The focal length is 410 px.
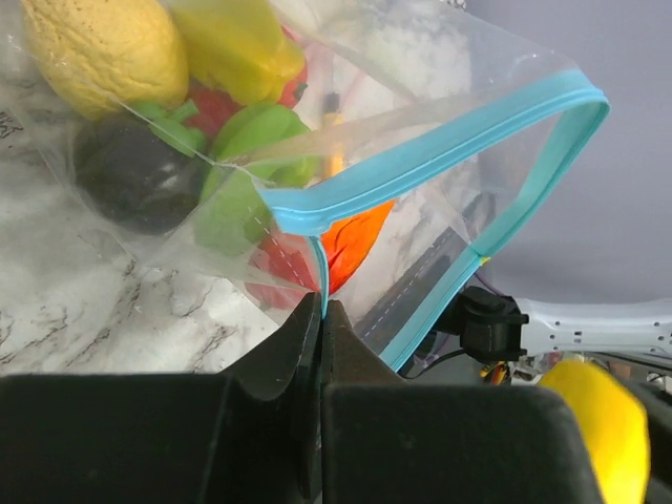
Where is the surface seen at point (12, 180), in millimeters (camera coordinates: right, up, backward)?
(-178, 42, -221)

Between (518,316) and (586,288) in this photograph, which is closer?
(518,316)

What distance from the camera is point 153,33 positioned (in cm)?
20.3

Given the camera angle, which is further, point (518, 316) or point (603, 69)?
point (603, 69)

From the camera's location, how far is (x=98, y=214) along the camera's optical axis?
0.25m

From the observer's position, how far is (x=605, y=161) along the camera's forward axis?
65.1 cm

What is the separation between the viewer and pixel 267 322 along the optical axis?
1.262 feet

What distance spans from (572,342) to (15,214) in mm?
557

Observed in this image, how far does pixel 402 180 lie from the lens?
11.7 centimetres

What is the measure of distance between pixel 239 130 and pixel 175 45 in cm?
5.4

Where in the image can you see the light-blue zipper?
(441,146)

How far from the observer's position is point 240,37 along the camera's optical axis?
0.719ft

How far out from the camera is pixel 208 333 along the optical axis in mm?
335

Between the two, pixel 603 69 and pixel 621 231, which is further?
pixel 621 231

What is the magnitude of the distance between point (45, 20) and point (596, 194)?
75.4 cm

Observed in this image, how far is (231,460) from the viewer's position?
42mm

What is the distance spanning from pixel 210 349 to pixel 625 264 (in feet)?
2.36

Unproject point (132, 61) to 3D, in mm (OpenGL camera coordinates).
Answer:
(-101, 96, -199)
